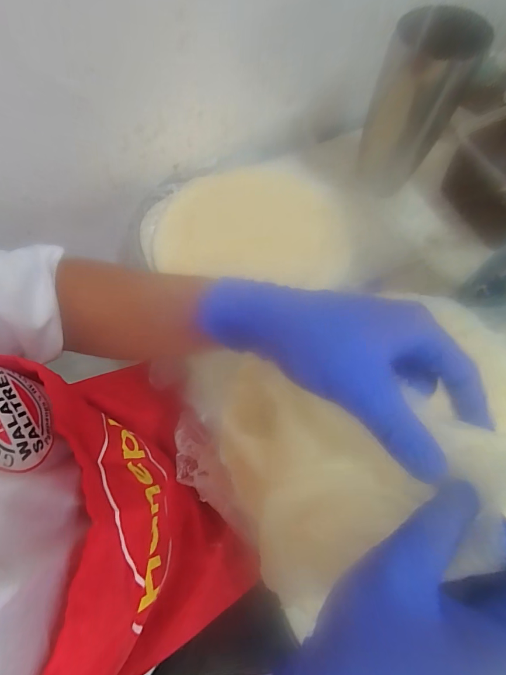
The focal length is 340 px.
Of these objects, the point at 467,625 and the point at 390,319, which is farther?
the point at 390,319

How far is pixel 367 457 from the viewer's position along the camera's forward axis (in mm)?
215

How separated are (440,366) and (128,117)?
41.7 cm

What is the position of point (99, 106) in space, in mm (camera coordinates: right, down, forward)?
(-170, -252, 382)

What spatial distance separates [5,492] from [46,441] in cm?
5.0

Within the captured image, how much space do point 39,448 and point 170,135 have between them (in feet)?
1.32

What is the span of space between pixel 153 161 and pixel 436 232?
15.20 inches

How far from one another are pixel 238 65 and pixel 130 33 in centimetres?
14.3

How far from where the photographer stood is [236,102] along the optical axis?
46.4 centimetres

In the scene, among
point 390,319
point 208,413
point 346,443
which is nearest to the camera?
point 390,319

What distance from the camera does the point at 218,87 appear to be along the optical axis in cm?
43.4

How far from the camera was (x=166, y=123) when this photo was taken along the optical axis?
43.4cm

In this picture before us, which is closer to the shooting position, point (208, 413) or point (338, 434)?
point (338, 434)

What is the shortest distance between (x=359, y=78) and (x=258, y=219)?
235 mm

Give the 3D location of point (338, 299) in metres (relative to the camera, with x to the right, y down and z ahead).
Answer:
(0.050, -0.022, 0.211)

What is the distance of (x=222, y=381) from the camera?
0.35m

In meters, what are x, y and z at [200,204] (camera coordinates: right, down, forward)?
(-0.073, -0.179, 0.477)

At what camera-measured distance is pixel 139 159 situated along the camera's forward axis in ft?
1.49

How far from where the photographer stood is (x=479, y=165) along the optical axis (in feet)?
1.41

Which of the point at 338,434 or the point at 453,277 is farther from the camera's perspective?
the point at 453,277

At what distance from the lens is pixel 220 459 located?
0.32 meters

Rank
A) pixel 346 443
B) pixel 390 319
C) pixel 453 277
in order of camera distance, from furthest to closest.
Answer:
1. pixel 453 277
2. pixel 346 443
3. pixel 390 319

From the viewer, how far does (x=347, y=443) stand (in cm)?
22.4
